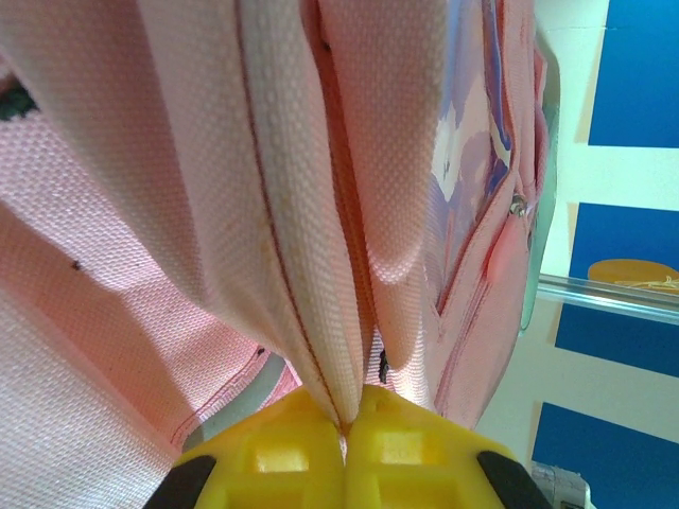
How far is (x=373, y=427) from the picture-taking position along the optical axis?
0.234 ft

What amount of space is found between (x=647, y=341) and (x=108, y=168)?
943mm

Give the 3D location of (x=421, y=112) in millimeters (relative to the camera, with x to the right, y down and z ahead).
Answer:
(14, -23, 69)

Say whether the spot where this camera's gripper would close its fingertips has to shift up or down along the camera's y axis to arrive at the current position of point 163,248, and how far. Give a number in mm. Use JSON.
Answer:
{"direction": "up", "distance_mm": 36}

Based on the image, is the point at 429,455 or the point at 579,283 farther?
the point at 579,283

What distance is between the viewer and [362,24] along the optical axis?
2.56 inches

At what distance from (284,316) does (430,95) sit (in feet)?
0.143

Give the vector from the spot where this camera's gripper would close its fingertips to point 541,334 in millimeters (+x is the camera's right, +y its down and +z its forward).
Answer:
(404, 127, 740)

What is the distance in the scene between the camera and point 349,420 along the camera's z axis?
0.074 metres

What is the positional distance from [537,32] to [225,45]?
49.5 centimetres

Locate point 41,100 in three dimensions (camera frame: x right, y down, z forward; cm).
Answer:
(-4.4, -2.3, 6.1)

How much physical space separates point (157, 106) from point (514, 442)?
85.7 centimetres

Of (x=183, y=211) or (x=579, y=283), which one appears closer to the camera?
(x=183, y=211)

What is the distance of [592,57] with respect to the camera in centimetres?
44.3

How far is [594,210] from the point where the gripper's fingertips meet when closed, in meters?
0.687

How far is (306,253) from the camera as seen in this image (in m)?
0.066

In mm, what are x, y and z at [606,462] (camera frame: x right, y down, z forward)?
(451, 354, 700)

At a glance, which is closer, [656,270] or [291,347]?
[291,347]

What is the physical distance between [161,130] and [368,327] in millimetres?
56

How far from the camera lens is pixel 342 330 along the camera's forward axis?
0.238ft

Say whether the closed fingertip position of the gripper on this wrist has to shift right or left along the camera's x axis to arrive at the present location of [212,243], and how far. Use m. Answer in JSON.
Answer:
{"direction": "left", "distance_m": 0.023}

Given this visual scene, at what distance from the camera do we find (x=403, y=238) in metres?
0.080

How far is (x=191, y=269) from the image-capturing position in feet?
0.258

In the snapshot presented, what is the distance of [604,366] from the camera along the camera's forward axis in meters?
0.770

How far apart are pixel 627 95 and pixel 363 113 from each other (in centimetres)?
53.0
